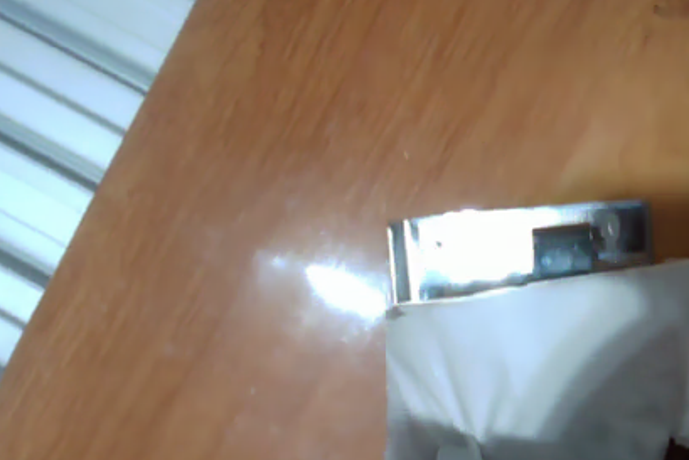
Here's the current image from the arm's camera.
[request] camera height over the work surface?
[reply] About 30.9 cm.
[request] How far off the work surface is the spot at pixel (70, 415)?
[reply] About 0.0 cm.
